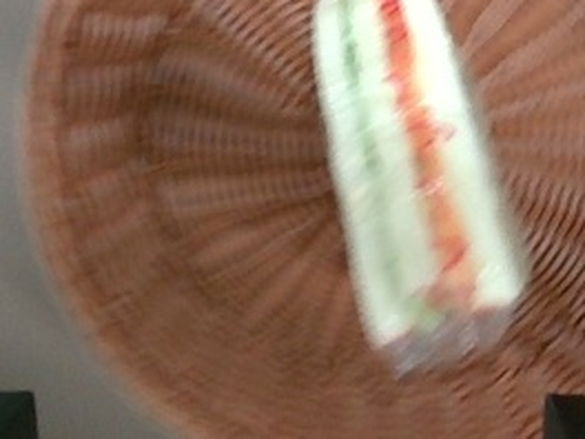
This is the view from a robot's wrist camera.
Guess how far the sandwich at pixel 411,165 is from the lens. 0.279 meters
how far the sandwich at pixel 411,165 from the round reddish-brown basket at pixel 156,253 0.154 meters
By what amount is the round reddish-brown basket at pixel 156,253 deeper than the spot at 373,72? 0.091 meters
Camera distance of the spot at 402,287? 0.268 meters
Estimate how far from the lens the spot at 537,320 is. 0.381 meters
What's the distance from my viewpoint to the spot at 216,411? 0.384 meters
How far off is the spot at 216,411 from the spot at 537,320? 0.146 meters
